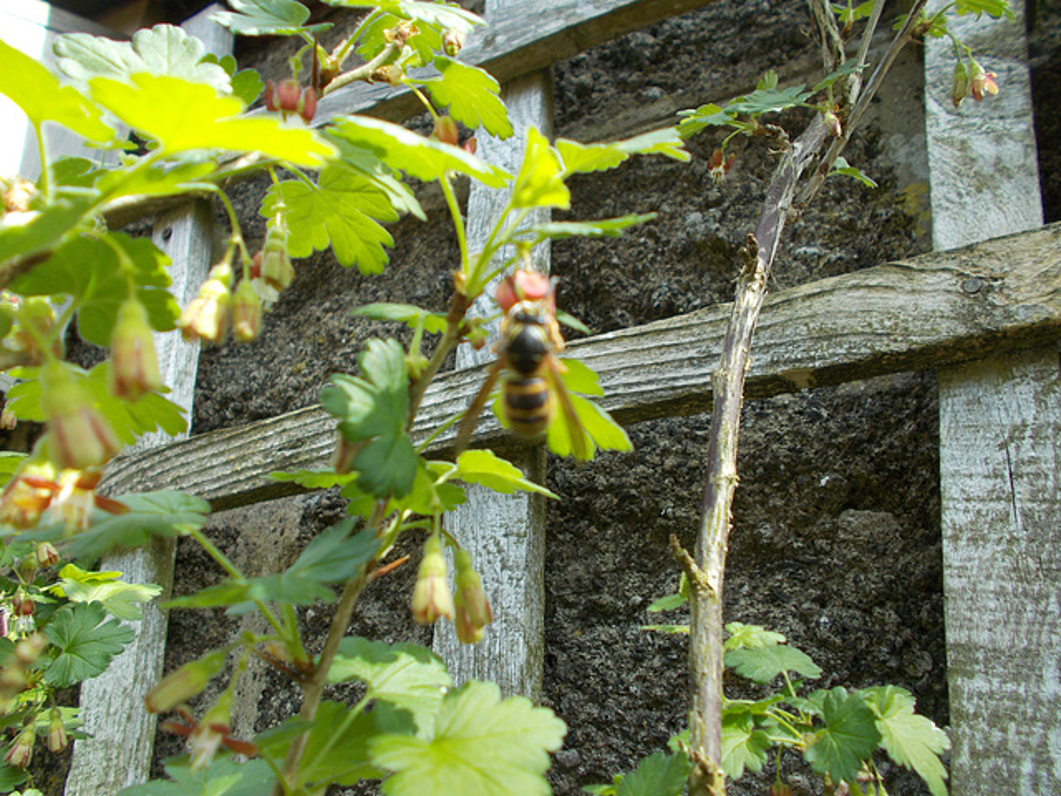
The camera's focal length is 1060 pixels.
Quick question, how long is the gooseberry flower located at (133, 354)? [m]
0.011 m
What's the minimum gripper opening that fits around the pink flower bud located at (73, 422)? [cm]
0.6 cm
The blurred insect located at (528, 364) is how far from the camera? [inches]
5.3 in
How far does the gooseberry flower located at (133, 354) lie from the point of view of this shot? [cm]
11.0 cm
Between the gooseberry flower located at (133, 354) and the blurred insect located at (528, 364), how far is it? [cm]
4.8 cm
